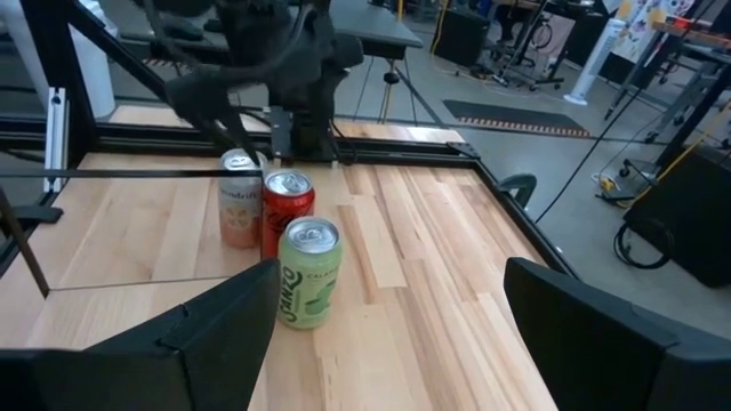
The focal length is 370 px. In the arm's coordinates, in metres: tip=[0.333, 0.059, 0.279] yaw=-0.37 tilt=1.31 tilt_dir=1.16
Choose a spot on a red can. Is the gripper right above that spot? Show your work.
Red can: pixel (288, 184)
Spot straight below the gripper: below the picture
Gap right in the picture ≈ -0.073 m
Gap up in the picture ≈ 0.290 m
Picture right, in the arm's axes = (cos(yaw), sin(yaw)) = (cos(-0.37), sin(-0.37)) = (0.932, -0.362)
Picture up, in the arm's axes = (-sin(yaw), cos(yaw)) = (0.362, 0.932)
Move = gap right * picture right + gap up * picture up = -0.073 * (0.932, -0.362) + 0.290 * (0.362, 0.932) = (0.037, 0.297) m
Goal = tip + move = (0.333, 0.059) + (0.037, 0.297) = (0.370, 0.356) m
Distance to move = sqrt(0.037^2 + 0.297^2) = 0.299 m
Lined up (within 0.02 m)? 0.299 >= 0.02, so no
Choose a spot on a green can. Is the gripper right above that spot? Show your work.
Green can: pixel (311, 249)
Spot straight below the gripper: below the picture
Gap right in the picture ≈ -0.034 m
Gap up in the picture ≈ 0.187 m
Picture right, in the arm's axes = (cos(yaw), sin(yaw)) = (cos(-0.37), sin(-0.37)) = (0.932, -0.362)
Picture up, in the arm's axes = (-sin(yaw), cos(yaw)) = (0.362, 0.932)
Move = gap right * picture right + gap up * picture up = -0.034 * (0.932, -0.362) + 0.187 * (0.362, 0.932) = (0.036, 0.187) m
Goal = tip + move = (0.333, 0.059) + (0.036, 0.187) = (0.369, 0.246) m
Distance to move = sqrt(0.036^2 + 0.187^2) = 0.190 m
Lined up (within 0.02 m)? 0.190 >= 0.02, so no
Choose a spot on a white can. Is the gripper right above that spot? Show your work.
White can: pixel (240, 188)
Spot straight below the gripper: below the picture
Gap right in the picture ≈ -0.130 m
Gap up in the picture ≈ 0.293 m
Picture right, in the arm's axes = (cos(yaw), sin(yaw)) = (cos(-0.37), sin(-0.37)) = (0.932, -0.362)
Picture up, in the arm's axes = (-sin(yaw), cos(yaw)) = (0.362, 0.932)
Move = gap right * picture right + gap up * picture up = -0.130 * (0.932, -0.362) + 0.293 * (0.362, 0.932) = (-0.015, 0.320) m
Goal = tip + move = (0.333, 0.059) + (-0.015, 0.320) = (0.318, 0.379) m
Distance to move = sqrt((-0.015)^2 + 0.320^2) = 0.320 m
Lined up (within 0.02 m)? 0.320 >= 0.02, so no
